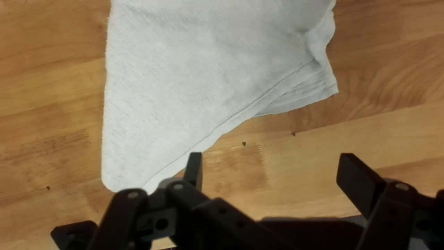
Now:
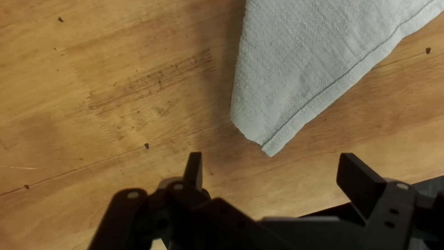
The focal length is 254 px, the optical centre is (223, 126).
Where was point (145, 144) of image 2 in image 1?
[47, 187]
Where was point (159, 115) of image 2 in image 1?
[55, 168]
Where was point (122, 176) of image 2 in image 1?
[32, 207]
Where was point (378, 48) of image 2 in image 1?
[204, 140]
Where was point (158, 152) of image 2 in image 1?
[56, 193]
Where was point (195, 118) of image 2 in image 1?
[81, 173]
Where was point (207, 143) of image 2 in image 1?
[92, 190]
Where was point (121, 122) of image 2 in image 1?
[28, 170]
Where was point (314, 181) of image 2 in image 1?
hidden
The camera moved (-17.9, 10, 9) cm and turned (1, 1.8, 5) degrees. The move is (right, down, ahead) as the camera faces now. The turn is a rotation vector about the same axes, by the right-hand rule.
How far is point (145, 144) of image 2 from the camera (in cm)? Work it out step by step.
Match in image 1: (47, 187)
Lens distortion: small
Corrected for the turn = (47, 187) rotated by (-1, -1.8, -5) degrees = (40, 209)
Shift in x = 40 - 145 = -105 px
Pixels from centre = 40 - 223 = -183 px
Depth = (focal length * move right - pixels from centre * move ahead) / shift = (254 * (-17.9) - (-183) * 9) / (-105) = (-4546.6 - (-1647)) / (-105) = -2899.6 / (-105) = 27.6 cm
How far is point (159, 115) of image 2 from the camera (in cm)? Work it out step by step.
Match in image 1: (55, 168)
Lens distortion: small
Corrected for the turn = (55, 168) rotated by (-1, -1.8, -5) degrees = (47, 189)
Shift in x = 47 - 159 = -112 px
Pixels from centre = 47 - 223 = -176 px
Depth = (focal length * move right - pixels from centre * move ahead) / shift = (254 * (-17.9) - (-176) * 9) / (-112) = (-4546.6 - (-1584)) / (-112) = -2962.6 / (-112) = 26.5 cm
